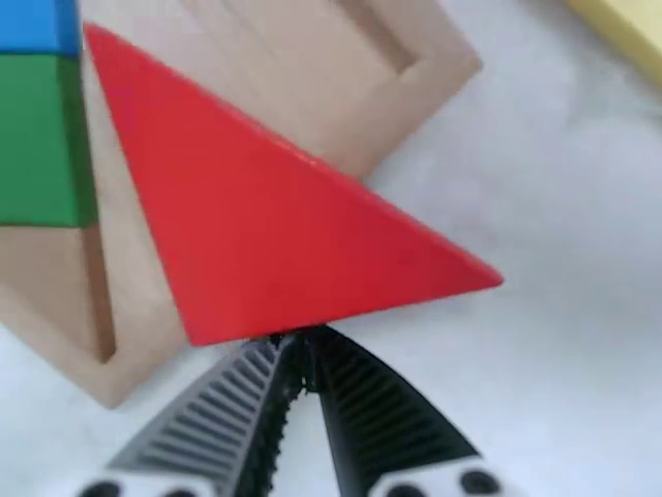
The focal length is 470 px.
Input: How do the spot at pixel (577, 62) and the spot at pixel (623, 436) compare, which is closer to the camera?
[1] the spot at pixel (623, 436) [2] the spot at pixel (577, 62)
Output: [2]
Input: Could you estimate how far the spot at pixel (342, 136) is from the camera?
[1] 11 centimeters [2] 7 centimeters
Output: [1]
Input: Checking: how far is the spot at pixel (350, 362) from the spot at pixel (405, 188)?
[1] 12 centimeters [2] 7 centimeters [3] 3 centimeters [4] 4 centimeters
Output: [4]
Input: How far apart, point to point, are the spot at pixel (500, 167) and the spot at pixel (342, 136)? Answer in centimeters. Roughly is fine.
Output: 4 centimeters.
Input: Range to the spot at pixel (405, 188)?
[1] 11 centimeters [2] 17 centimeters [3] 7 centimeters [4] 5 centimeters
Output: [1]
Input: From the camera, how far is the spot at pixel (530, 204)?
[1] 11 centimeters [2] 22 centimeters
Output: [1]
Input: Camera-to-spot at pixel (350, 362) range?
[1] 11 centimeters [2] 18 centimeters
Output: [1]
